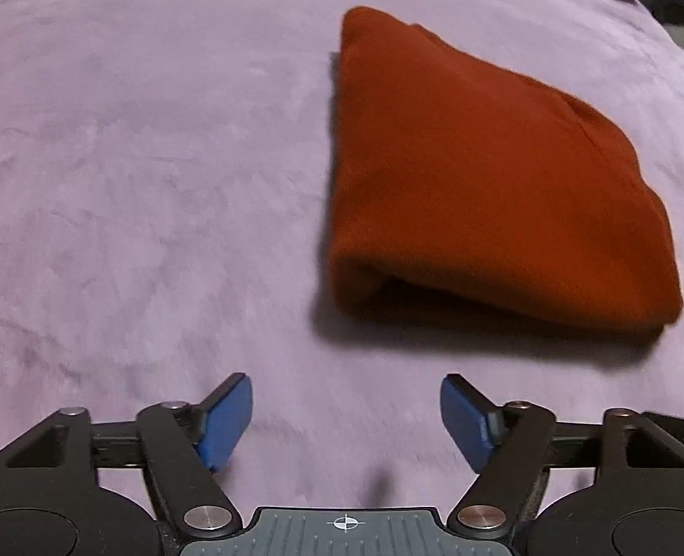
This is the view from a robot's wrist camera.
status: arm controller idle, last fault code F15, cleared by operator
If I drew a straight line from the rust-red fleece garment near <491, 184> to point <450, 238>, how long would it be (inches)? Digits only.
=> 1.9
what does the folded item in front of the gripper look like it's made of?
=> It looks like a soft, fleecy fabric.
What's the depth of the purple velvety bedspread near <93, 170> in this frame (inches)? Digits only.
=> 9.8
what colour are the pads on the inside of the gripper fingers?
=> The finger pads are blue.
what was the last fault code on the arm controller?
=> Fault code F15.
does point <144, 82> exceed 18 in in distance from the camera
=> Nope
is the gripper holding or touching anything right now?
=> No, the fingers are open with nothing between them.
